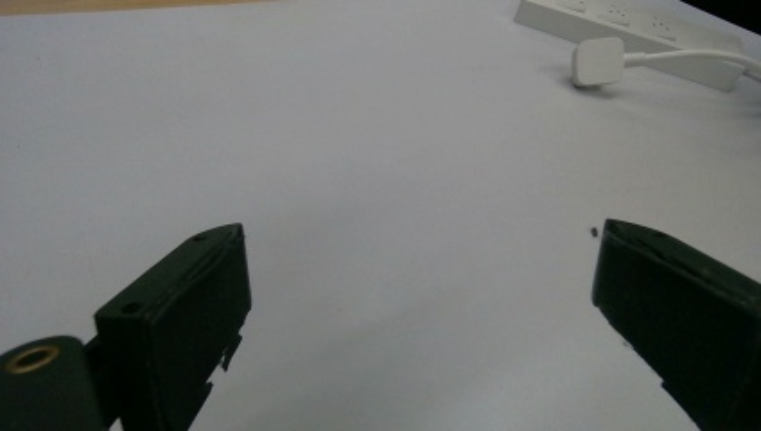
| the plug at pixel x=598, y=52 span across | 3.9 cm. |
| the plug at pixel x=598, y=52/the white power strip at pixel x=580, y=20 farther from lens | The white power strip. |
